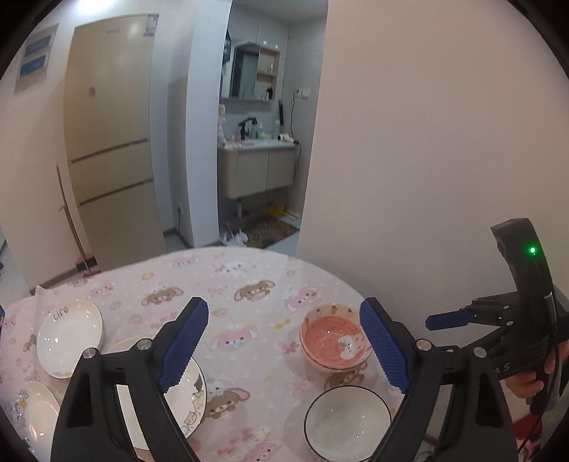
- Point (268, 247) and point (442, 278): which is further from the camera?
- Between point (268, 247) and point (442, 278), the object deeper in the scene is point (268, 247).
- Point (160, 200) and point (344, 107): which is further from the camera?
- Between point (160, 200) and point (344, 107), the object deeper in the scene is point (160, 200).
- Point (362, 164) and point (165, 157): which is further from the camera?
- Between point (362, 164) and point (165, 157), the object deeper in the scene is point (165, 157).
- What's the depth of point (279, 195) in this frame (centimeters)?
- The estimated depth of point (279, 195) from the camera is 252 centimeters.
